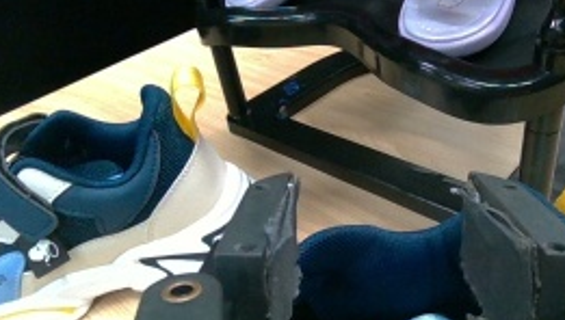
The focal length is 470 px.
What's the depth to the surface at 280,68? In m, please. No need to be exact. 0.49 m
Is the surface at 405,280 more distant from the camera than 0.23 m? No
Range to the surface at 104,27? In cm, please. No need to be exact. 81 cm
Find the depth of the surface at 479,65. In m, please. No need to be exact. 0.20 m
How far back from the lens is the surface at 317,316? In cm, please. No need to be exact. 17 cm
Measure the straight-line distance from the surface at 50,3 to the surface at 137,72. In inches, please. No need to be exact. 12 in
